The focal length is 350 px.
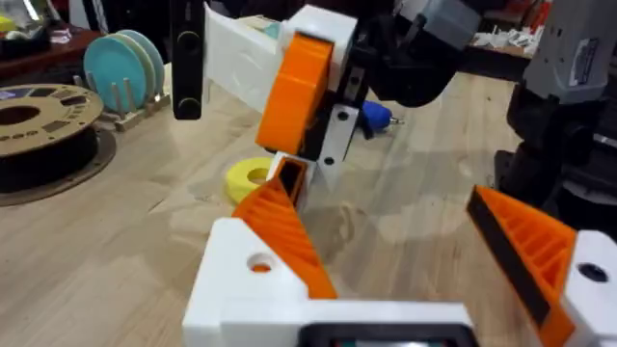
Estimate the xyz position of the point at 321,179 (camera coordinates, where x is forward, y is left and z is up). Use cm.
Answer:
(28.9, -1.3, -0.2)

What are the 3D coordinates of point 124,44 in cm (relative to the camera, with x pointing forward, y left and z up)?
(54.1, 27.9, 20.4)

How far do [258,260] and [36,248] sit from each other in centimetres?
34.2

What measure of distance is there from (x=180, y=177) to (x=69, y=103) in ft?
0.612

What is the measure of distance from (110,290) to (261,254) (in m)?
0.260

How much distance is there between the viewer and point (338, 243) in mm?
387

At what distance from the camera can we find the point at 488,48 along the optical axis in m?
1.041

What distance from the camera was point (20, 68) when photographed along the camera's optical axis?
105.1 centimetres

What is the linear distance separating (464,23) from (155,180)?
15.37 inches

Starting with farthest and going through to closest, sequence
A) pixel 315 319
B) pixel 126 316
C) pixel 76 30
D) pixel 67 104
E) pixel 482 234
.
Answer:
pixel 76 30 > pixel 67 104 > pixel 126 316 > pixel 482 234 > pixel 315 319

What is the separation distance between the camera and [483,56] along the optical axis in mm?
930

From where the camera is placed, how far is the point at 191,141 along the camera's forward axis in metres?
0.544

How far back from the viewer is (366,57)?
0.810 feet

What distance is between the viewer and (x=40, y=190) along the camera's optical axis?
0.424 m

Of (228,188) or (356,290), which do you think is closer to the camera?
(356,290)

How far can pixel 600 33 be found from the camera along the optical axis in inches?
12.88

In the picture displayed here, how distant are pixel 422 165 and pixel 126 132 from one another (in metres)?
0.461

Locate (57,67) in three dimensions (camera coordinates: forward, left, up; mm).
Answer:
(1141, 808, 355)

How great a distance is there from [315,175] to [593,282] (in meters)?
0.188

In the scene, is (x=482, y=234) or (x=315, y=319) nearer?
(x=315, y=319)

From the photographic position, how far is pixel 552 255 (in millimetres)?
159

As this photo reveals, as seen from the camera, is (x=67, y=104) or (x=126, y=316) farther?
(x=67, y=104)

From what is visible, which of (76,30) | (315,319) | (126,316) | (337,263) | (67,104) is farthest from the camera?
(76,30)
